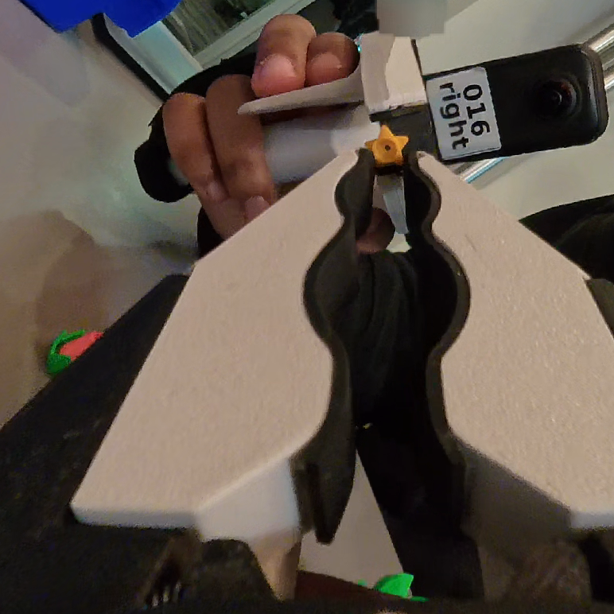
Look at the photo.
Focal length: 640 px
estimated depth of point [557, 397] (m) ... 0.075
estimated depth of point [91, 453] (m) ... 0.077
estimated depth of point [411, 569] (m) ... 0.356
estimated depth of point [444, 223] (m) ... 0.104
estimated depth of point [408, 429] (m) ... 0.405
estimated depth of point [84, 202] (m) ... 0.260
